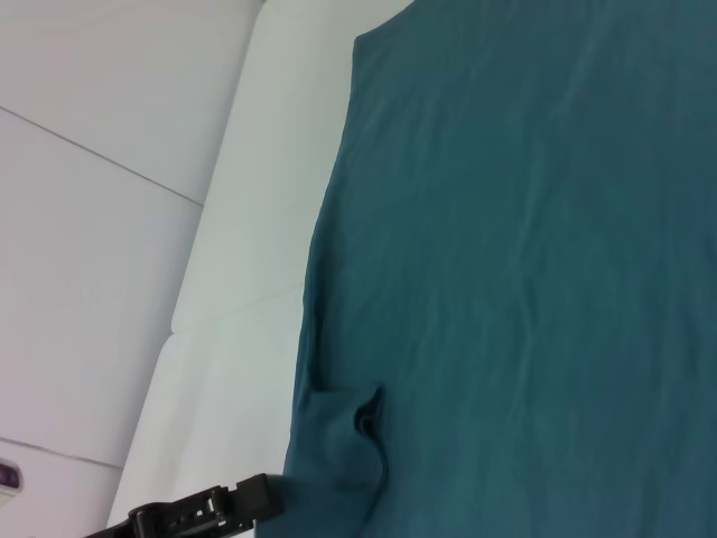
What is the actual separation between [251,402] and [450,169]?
0.978ft

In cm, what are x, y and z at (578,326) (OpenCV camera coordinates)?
(12.1, 3.1, 38.6)

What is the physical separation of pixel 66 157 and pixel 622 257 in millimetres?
770

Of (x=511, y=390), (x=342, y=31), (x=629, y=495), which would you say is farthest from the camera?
(x=342, y=31)

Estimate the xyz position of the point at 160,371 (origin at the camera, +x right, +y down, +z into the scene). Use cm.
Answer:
(-26.4, 12.9, 88.0)

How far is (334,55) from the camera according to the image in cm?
82.2

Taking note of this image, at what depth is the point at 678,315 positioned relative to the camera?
34.1 centimetres

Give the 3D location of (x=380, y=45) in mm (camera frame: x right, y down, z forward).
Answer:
(15, -240, 726)

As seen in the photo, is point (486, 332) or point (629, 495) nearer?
point (629, 495)

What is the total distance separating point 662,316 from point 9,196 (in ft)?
2.606

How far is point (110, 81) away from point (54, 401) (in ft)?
1.464

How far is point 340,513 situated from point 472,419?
11.7 centimetres

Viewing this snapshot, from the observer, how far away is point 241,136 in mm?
980

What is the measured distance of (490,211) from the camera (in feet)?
1.588

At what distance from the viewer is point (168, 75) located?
1.021 meters

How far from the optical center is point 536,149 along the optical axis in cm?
47.1

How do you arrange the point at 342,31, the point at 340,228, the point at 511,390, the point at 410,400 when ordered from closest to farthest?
the point at 511,390 → the point at 410,400 → the point at 340,228 → the point at 342,31

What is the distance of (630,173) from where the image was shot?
0.400m

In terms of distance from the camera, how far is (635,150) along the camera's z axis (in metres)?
0.403

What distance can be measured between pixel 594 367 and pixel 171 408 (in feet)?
1.875

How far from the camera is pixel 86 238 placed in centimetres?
90.7

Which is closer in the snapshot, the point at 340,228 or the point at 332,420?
the point at 332,420

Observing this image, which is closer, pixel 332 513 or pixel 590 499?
pixel 590 499
